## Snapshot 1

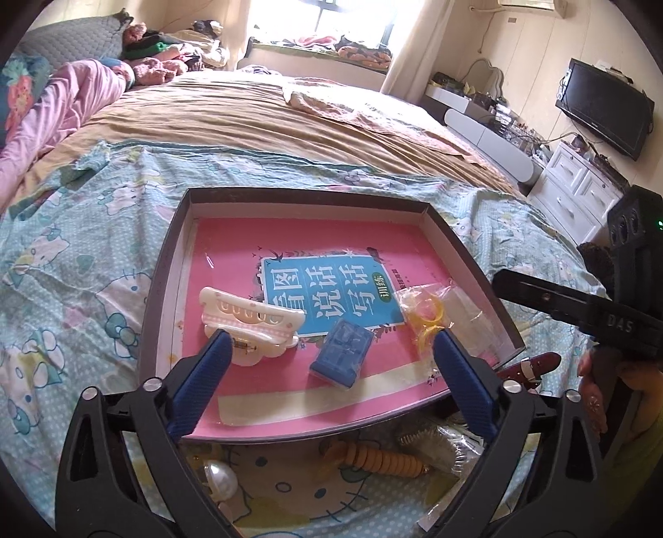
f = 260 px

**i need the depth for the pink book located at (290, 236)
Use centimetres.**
approx. 26.4 centimeters

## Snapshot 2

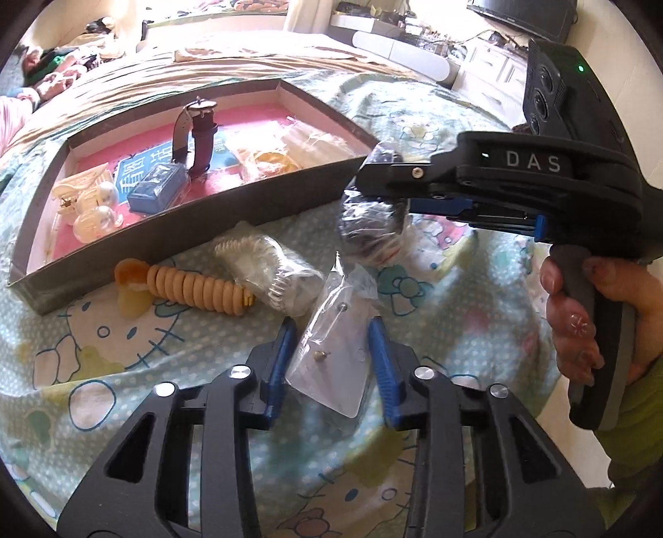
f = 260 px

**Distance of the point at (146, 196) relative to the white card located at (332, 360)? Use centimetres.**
approx. 14.9 centimeters

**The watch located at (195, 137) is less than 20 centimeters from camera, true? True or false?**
true

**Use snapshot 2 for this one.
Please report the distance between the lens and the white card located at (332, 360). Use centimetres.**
approx. 10.2 centimeters

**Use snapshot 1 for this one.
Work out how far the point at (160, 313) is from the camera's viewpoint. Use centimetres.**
approx. 14.8 centimeters

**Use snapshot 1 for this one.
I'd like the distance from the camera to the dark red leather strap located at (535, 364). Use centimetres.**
approx. 10.8 centimeters

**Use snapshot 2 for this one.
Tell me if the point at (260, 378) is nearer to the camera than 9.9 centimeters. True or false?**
true

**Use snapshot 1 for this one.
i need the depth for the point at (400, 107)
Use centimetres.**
approx. 118.8 centimeters

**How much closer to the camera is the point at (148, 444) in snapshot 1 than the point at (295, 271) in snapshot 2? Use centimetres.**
7.7 centimeters

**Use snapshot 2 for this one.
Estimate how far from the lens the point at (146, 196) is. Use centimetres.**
approx. 13.0 centimeters

